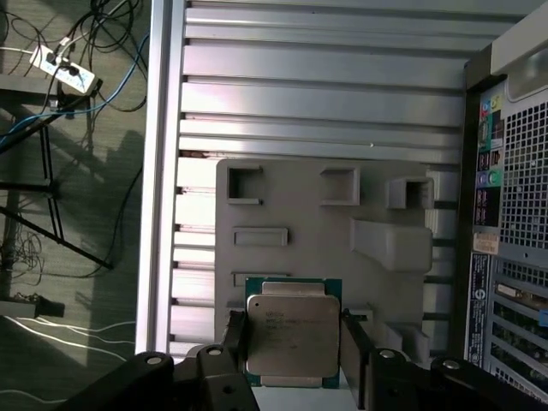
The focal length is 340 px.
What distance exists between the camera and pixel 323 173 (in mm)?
344

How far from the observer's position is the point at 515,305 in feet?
0.975

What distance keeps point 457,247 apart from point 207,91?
0.305 meters

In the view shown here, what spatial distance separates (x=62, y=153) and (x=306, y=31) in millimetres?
1170

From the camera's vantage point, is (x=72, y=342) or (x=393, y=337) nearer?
(x=393, y=337)

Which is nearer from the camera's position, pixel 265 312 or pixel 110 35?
pixel 265 312

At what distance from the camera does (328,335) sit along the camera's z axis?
0.154 m

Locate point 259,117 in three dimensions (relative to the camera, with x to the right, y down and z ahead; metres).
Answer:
(-0.014, -0.100, 0.360)

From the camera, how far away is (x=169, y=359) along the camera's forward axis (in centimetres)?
10.1

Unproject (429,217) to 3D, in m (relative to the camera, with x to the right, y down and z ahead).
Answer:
(0.165, 0.005, 0.356)

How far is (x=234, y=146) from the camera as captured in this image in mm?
360

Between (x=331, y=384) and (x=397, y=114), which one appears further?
(x=397, y=114)

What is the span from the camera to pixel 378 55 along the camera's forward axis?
35.4 cm

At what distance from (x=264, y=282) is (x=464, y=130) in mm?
286

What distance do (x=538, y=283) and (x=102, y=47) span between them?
1410 mm

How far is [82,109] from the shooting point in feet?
3.958

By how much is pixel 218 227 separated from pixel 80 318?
3.753ft

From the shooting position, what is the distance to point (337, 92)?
35.6 cm

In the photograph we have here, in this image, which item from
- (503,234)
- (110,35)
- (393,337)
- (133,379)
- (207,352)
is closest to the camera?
(133,379)

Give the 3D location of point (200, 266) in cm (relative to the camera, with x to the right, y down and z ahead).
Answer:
(-7.7, 5.9, 36.4)

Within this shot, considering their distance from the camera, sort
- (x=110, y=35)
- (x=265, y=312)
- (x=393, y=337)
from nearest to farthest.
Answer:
1. (x=265, y=312)
2. (x=393, y=337)
3. (x=110, y=35)

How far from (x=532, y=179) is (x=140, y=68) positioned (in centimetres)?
125.2

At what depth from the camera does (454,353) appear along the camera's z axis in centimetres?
34.5
